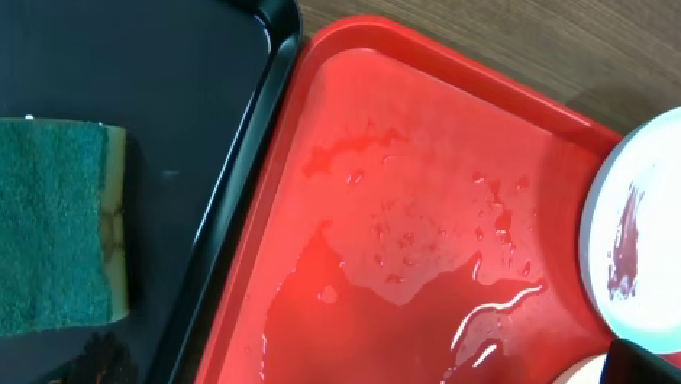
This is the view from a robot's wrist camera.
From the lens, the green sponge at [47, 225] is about 210 millimeters away.
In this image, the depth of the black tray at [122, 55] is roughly 238 millimeters.
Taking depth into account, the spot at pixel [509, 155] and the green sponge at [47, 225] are 262 millimeters apart.
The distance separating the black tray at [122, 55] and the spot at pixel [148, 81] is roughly 17 millimeters.
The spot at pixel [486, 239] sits 303 millimeters from the camera.
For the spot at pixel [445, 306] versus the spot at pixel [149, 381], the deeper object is the spot at pixel [445, 306].
